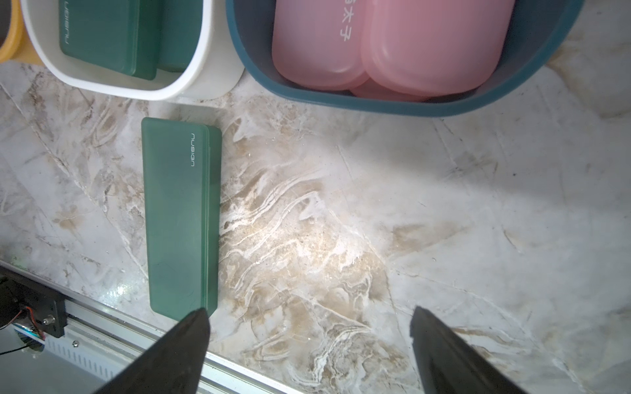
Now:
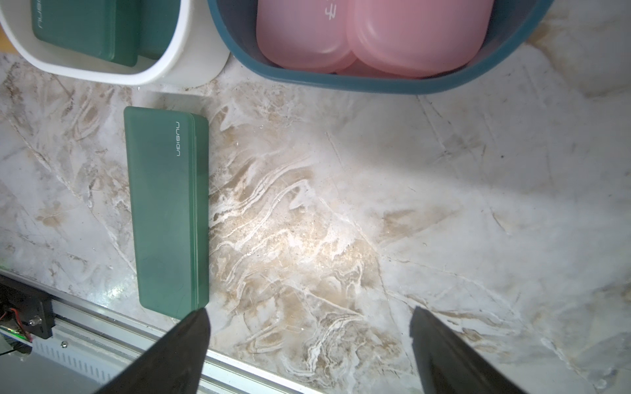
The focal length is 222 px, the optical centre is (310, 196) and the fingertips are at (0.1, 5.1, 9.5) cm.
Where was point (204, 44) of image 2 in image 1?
[221, 60]
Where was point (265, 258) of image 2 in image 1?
[273, 267]
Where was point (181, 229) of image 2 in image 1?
[193, 237]
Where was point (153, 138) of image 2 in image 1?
[169, 148]
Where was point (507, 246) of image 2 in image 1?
[519, 264]
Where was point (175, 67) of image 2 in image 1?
[194, 84]
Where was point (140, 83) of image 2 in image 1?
[160, 99]
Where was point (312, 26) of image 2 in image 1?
[326, 46]
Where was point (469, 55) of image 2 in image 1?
[483, 78]
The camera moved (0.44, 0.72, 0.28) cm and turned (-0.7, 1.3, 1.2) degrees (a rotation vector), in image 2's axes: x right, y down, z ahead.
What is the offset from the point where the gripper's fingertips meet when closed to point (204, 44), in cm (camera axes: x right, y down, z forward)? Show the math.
Match in image 1: (221, 60)
Lens distortion: small, but non-square pixels can throw off triangulation
Estimated depth ≈ 15.0 cm
Right of the camera ≈ -7.2 cm
Down from the camera ≈ -9.6 cm
Offset = (right, down, depth) − fingertips = (-7.2, -9.6, 15.0) − (0.1, 5.1, 9.5) = (-7.3, -14.7, 5.5) cm
Between the fingers? no
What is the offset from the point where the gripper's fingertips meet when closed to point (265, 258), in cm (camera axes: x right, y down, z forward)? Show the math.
Match in image 1: (273, 267)
Lens distortion: small
Without the rotation = (273, 267) rotated by (0.7, -1.3, -1.2) degrees = (269, 265)
Shift in y = 265 − 258 = 7 px, too small to triangulate
Estimated depth ≈ 22.4 cm
Right of the camera ≈ -4.6 cm
Down from the camera ≈ 5.9 cm
Offset = (right, down, depth) − fingertips = (-4.6, 5.9, 22.4) − (0.1, 5.1, 9.5) = (-4.7, 0.8, 12.9) cm
Between the fingers? no
